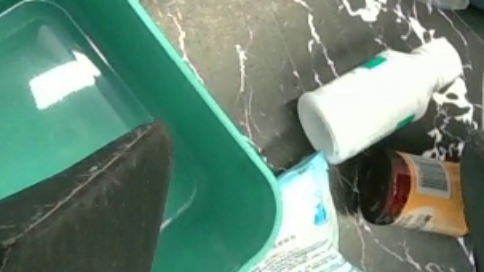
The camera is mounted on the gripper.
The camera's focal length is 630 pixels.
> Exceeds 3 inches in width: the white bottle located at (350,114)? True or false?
False.
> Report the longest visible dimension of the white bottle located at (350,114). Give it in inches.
Approx. 4.1 inches.
